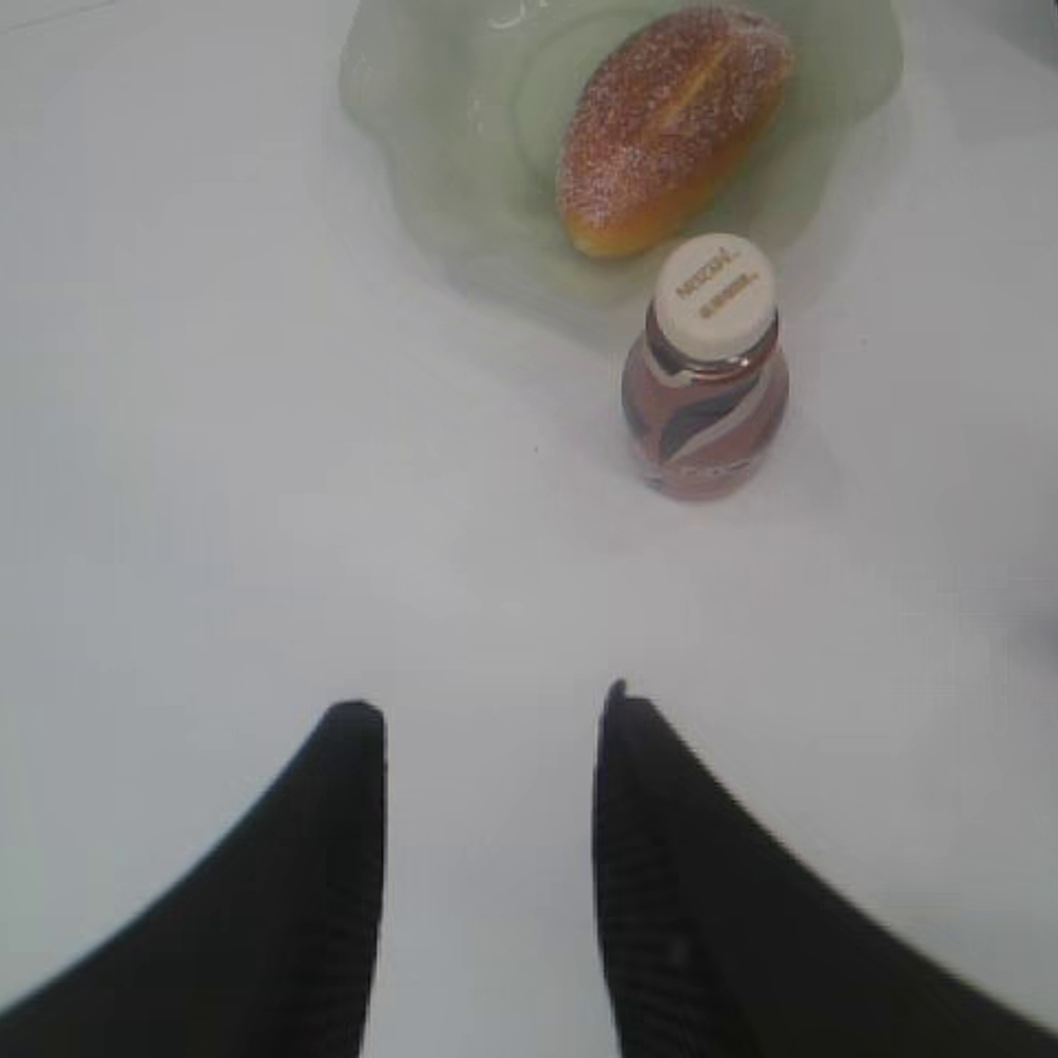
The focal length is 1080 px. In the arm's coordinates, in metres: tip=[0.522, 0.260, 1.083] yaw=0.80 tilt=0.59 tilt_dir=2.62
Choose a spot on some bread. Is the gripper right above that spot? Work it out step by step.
Bread: pixel (675, 109)
Where the gripper would land: (609, 734)
Gap right in the image ≈ 0.030 m
Gap up in the image ≈ 0.230 m
Image right, in the arm's axes = (cos(yaw), sin(yaw)) = (cos(0.80), sin(0.80)) = (0.697, 0.717)
Image up, in the arm's axes = (-sin(yaw), cos(yaw)) = (-0.717, 0.697)
Move = gap right × image right + gap up × image up = 0.030 × (0.697, 0.717) + 0.230 × (-0.717, 0.697) = (-0.144, 0.182) m
Goal = tip + move = (0.522, 0.260) + (-0.144, 0.182) = (0.378, 0.442) m
Distance to move = √((-0.144)² + 0.182²) = 0.232 m
Lined up (within 0.02 m)? 0.232 ≥ 0.02, so no
